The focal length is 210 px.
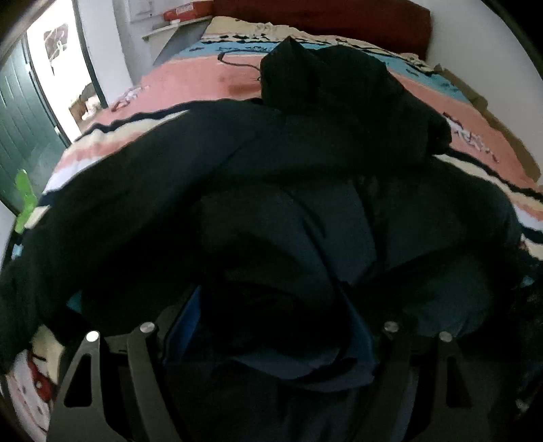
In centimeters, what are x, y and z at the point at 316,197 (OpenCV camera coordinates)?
(3.5, -2.3, 14.9)

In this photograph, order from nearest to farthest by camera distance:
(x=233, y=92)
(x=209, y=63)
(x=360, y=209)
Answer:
(x=360, y=209) → (x=233, y=92) → (x=209, y=63)

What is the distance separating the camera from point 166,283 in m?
0.128

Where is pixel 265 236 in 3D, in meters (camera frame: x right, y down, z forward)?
(-0.002, 0.004, 0.124)

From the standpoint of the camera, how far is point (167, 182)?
15.3cm

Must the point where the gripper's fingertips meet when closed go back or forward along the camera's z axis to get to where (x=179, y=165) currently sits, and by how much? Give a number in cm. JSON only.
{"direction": "forward", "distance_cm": 3.0}

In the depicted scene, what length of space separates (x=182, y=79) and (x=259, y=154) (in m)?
0.467

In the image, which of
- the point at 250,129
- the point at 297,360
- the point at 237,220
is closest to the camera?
the point at 297,360

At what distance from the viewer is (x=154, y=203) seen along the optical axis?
145 millimetres

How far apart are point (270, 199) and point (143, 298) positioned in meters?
0.112

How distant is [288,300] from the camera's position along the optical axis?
108mm

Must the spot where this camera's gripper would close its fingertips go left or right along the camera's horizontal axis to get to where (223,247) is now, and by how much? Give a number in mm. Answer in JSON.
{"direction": "left", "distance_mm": 27}

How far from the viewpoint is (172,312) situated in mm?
81

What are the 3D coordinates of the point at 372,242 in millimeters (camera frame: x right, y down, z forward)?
(79, 10, 145)

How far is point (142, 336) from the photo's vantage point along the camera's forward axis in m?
0.062

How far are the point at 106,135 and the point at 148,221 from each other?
0.325 metres

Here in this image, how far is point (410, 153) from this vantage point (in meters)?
0.226

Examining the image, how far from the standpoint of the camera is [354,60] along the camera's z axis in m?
0.237

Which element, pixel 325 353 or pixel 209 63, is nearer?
pixel 325 353

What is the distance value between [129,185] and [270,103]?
0.684 feet

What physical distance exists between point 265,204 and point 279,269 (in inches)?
1.68

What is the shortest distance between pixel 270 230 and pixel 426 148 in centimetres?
29.4

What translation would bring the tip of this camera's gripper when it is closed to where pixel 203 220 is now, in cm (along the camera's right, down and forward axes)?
(-4.3, -4.0, 0.4)

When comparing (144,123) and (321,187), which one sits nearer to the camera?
(321,187)

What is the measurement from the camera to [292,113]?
0.235m

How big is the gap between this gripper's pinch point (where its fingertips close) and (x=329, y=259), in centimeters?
4.3

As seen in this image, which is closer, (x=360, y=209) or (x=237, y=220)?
(x=237, y=220)
